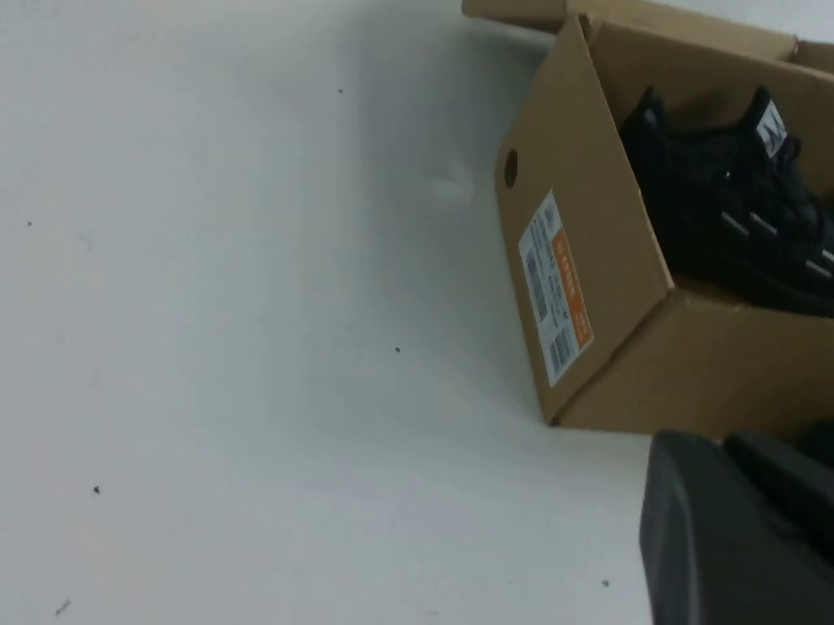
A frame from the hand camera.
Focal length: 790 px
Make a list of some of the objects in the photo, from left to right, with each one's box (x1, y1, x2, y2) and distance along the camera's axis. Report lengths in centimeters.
brown cardboard shoebox: [464, 0, 834, 438], 38.0 cm
black shoe: [622, 87, 834, 316], 49.3 cm

